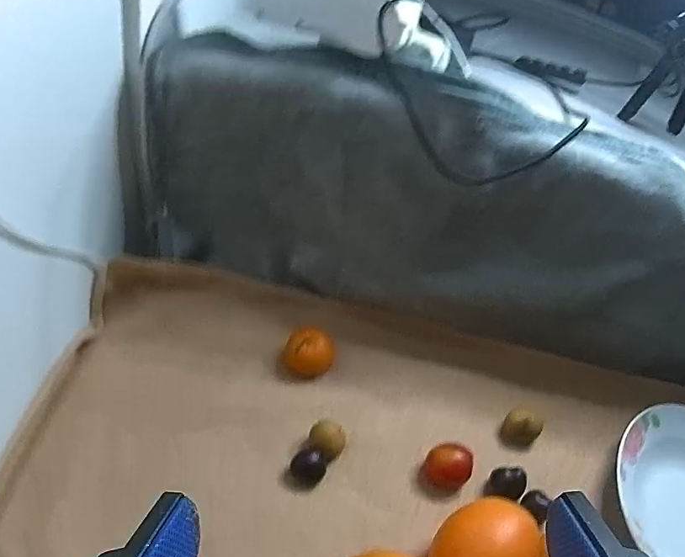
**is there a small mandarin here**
yes

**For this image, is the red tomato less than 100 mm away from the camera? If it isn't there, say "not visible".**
no

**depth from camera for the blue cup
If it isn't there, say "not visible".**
not visible

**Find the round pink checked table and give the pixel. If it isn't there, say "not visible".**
not visible

